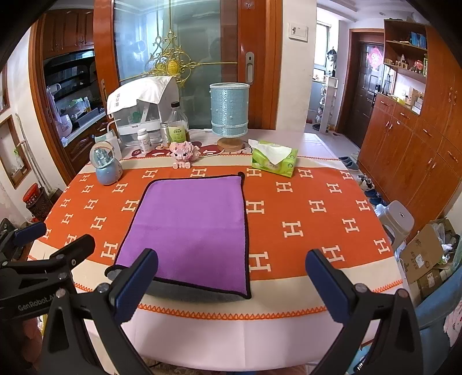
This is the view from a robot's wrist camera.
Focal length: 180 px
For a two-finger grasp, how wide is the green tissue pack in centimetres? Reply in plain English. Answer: The green tissue pack is approximately 13cm in width.
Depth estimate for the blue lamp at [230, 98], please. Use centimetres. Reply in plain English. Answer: From where the picture was taken, the blue lamp at [230, 98] is about 50cm away.
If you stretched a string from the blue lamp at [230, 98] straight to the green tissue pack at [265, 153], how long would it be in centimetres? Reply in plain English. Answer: As the crow flies, the blue lamp at [230, 98] to the green tissue pack at [265, 153] is 21cm.
